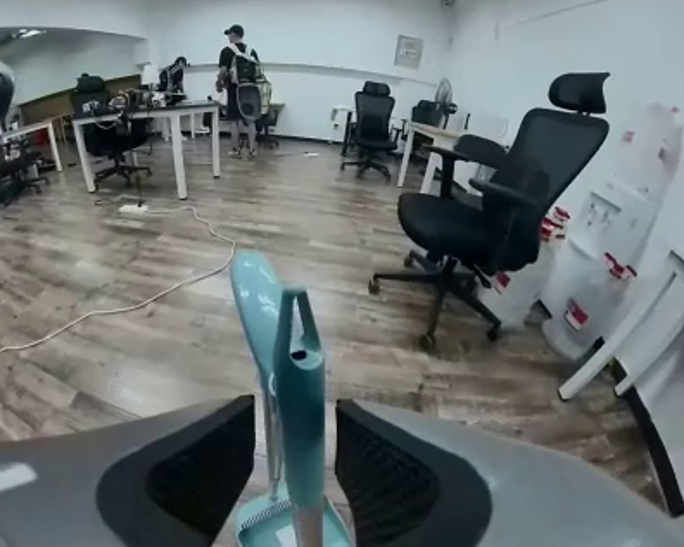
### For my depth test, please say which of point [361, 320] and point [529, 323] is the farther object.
Point [529, 323], I'd say.

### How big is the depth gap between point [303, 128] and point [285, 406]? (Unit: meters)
I'd say 4.55 m.

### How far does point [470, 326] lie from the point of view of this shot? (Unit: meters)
Approximately 1.25 m.

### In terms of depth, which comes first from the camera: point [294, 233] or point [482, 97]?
point [294, 233]

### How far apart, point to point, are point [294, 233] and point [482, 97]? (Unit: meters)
Around 3.09 m, point to point.

